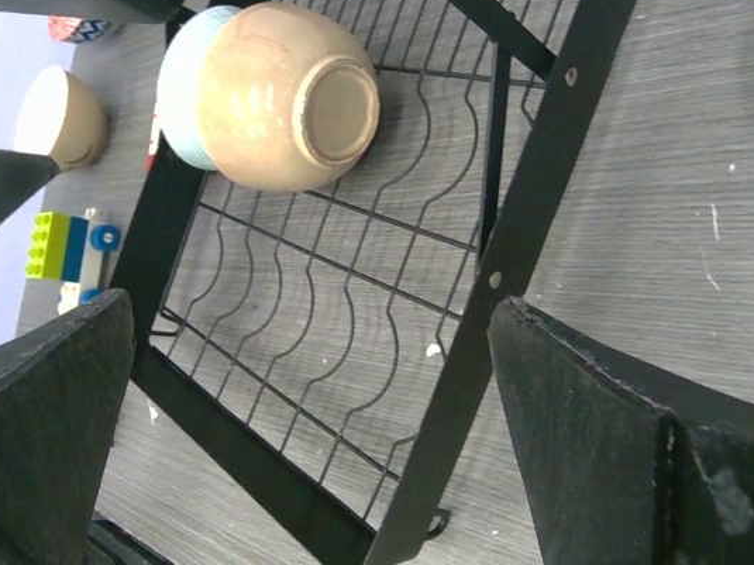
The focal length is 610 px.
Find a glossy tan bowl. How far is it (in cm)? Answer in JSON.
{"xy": [291, 93], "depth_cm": 31.6}
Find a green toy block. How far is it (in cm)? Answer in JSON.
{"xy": [50, 237], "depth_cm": 57.2}
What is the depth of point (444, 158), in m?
0.357
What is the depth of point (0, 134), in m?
0.796
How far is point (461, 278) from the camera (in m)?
0.339
